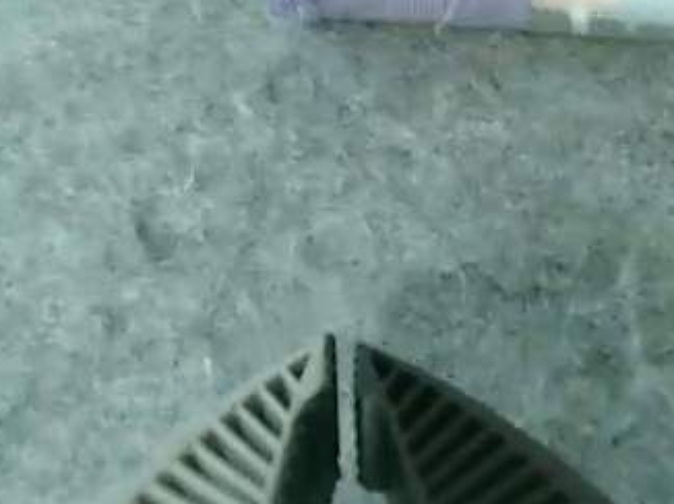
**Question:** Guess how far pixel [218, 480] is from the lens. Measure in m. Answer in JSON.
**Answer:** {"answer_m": 0.103}

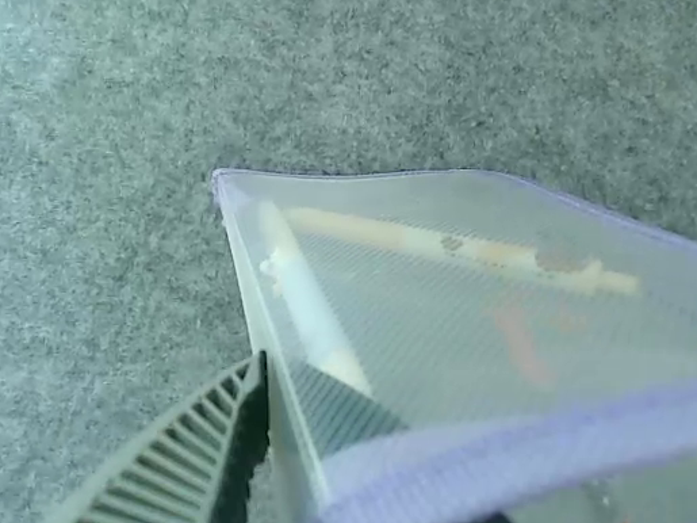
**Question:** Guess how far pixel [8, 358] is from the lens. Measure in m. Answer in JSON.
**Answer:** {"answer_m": 0.240}

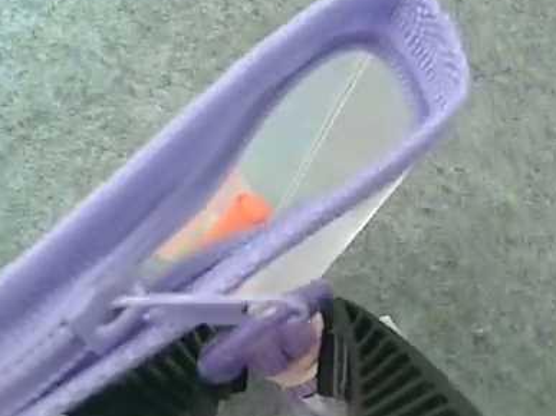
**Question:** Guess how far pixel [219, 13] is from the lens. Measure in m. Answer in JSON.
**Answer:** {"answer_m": 0.355}

